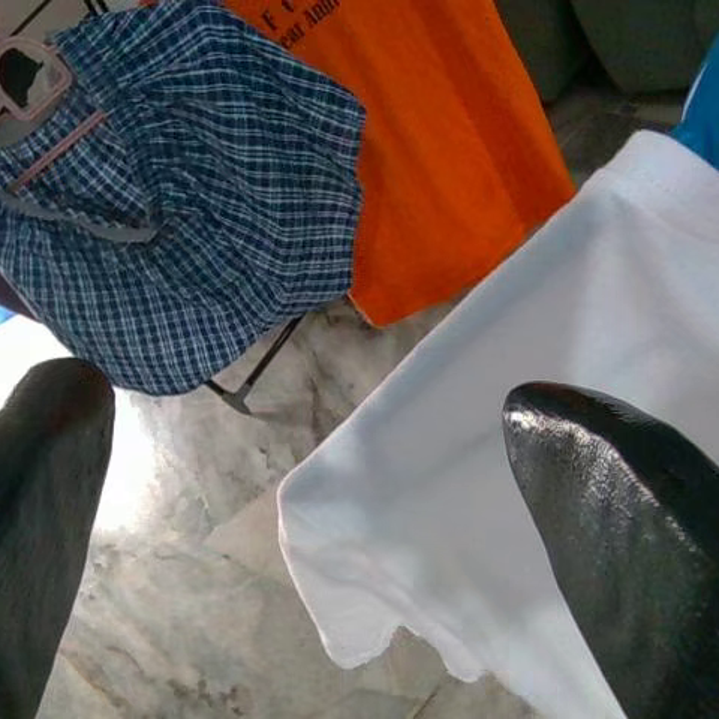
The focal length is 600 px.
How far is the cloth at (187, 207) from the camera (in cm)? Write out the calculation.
Real size ≈ 36.7 cm
Edge pixels: (52, 114), (322, 301)
Size in pixels = √((322 - 52)² + (301 - 114)²) = 328 px
Depth = focal length × real size / size in pixels = 600 × 36.7 / 328 = 67.1 cm
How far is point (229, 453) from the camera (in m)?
1.188
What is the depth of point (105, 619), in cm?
112.0
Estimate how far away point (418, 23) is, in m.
0.762
